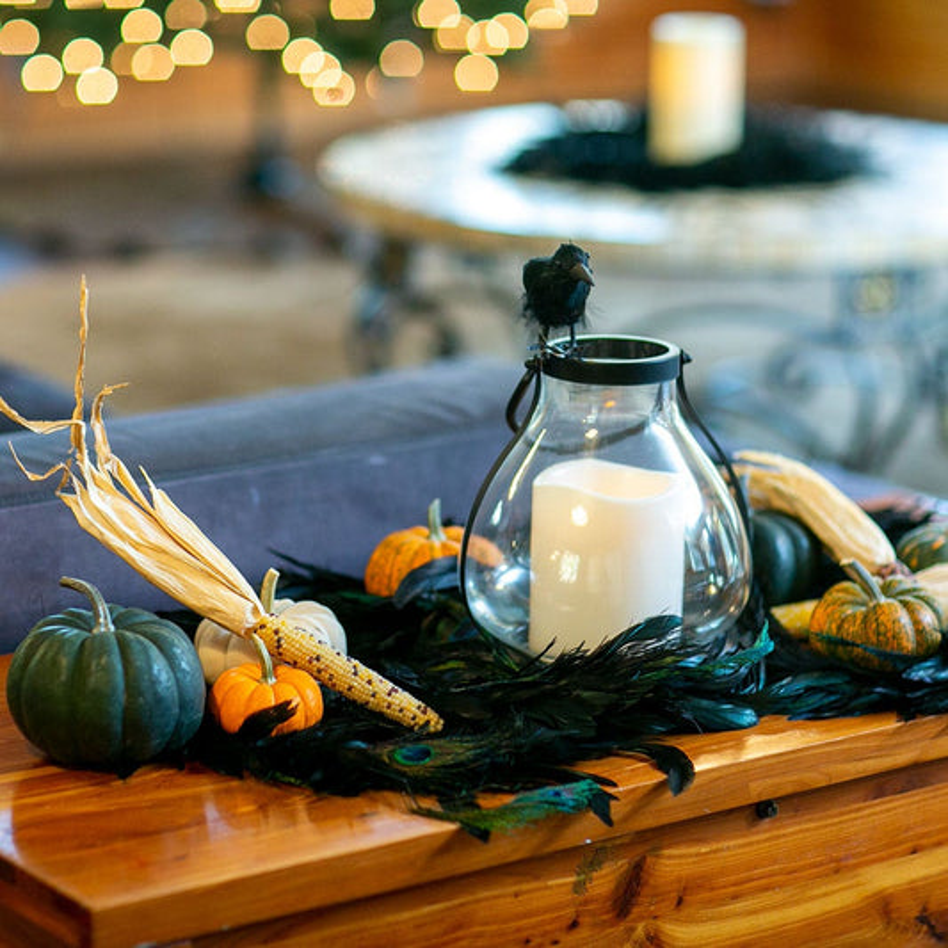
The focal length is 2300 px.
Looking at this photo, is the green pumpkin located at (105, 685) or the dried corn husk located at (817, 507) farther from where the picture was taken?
the dried corn husk
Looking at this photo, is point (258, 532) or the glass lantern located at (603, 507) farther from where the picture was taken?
point (258, 532)
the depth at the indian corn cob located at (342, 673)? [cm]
147.9 centimeters
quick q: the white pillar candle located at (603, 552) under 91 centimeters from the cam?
nope
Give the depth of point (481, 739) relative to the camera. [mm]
1452 millimeters
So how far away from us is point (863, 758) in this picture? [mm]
1497 millimeters
